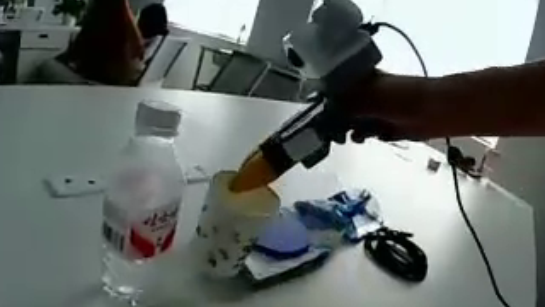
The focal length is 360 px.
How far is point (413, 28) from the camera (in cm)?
217.9
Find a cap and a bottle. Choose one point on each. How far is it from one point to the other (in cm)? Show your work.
Cap: at (159, 118), depth ≈ 24.1 cm
Bottle: at (143, 195), depth ≈ 25.2 cm
Offset in the image plane ≈ 5.4 cm
Depth offset = 25.2 − 24.1 = 1.1 cm
Total distance = √(offset in the image plane² + depth offset²) = √(5.4² + 1.1²) = 5.5 cm
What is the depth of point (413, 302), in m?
0.42
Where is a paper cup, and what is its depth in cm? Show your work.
Location: (234, 220)
Edge pixels: (201, 213), (254, 239)
Size in pixels = √((254 − 201)² + (239 − 213)²) = 59 px
Actual size ≈ 5.3 cm
Depth = focal length × actual size ÷ size in pixels = 360 × 5.3 ÷ 59 = 32.3 cm
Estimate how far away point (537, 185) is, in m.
1.65
